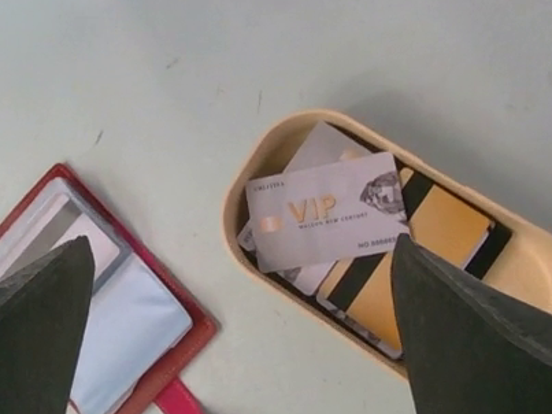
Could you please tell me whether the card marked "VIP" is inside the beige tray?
Yes, it is.
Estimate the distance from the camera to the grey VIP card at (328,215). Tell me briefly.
Around 332mm.
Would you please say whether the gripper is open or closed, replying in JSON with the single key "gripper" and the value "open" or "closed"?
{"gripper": "open"}
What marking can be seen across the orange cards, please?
A black stripe
